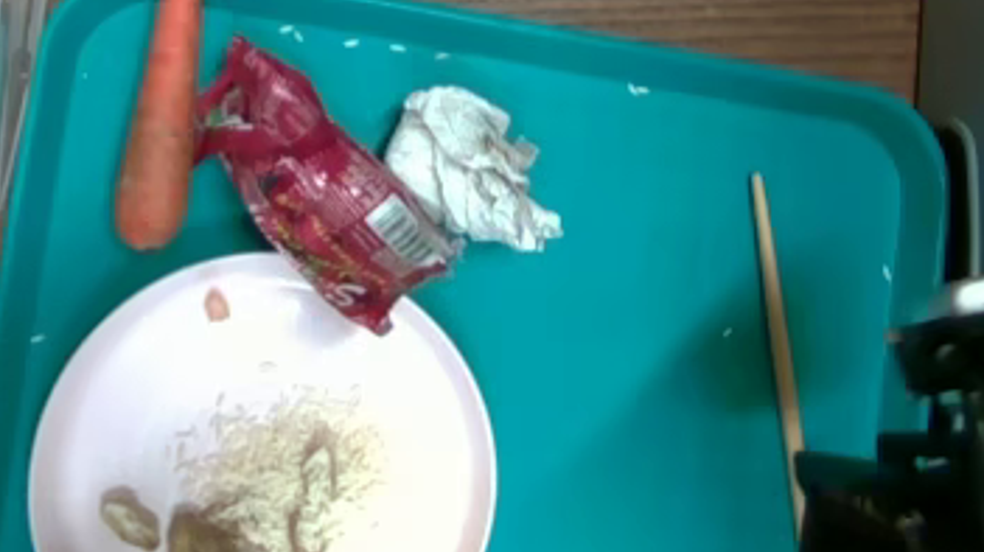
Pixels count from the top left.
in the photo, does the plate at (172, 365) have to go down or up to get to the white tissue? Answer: up
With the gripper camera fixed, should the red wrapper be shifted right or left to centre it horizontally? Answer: right
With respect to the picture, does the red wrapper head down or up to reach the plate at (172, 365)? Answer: down
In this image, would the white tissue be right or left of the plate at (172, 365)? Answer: right
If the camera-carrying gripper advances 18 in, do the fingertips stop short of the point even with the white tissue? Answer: No
